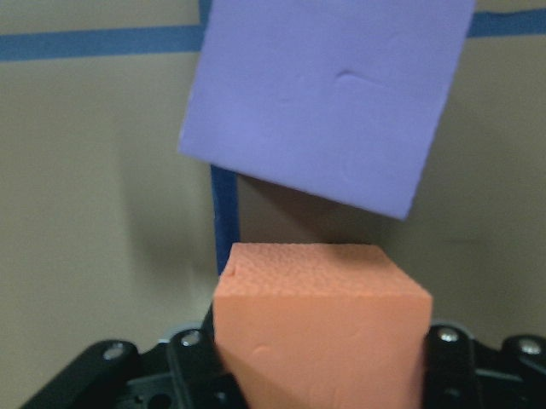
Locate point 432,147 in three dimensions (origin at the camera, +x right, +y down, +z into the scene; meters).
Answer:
(0.062, -0.023, 0.162)

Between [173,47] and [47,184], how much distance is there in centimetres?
7.6

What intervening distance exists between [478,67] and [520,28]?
2.2 cm

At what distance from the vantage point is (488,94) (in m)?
0.160

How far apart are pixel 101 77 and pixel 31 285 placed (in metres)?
0.091

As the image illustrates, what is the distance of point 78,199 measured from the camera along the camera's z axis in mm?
163

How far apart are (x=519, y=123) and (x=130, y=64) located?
0.518ft

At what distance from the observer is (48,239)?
6.49 inches

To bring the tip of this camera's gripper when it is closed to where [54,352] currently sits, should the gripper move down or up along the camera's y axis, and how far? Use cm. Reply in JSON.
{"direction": "down", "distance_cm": 2.6}

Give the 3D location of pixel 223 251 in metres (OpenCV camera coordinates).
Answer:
(-0.024, 0.020, 0.166)

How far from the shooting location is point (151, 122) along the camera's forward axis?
0.160 m

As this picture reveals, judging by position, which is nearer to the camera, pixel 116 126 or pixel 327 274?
pixel 327 274

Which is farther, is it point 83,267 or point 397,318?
point 83,267

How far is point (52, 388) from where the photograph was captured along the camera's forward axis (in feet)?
0.297

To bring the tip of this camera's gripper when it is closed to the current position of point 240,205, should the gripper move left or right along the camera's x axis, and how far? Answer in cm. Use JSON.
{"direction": "left", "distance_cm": 2.8}

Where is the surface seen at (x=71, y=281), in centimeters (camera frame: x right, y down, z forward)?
(-8.8, 3.3, 16.7)

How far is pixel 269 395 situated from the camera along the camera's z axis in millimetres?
109

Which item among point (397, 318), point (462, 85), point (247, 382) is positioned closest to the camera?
point (247, 382)

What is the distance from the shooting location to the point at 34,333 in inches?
6.68

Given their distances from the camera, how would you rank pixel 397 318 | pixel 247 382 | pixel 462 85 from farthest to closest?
1. pixel 462 85
2. pixel 397 318
3. pixel 247 382

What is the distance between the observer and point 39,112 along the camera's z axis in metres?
0.159

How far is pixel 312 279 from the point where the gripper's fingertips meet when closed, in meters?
0.044

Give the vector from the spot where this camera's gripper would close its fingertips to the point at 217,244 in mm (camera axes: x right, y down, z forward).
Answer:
(-38, -21, 7)

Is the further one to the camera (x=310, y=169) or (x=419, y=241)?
(x=419, y=241)

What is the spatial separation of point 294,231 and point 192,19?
0.093 m

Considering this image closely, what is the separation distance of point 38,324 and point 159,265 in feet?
0.192

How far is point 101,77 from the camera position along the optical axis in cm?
15.7
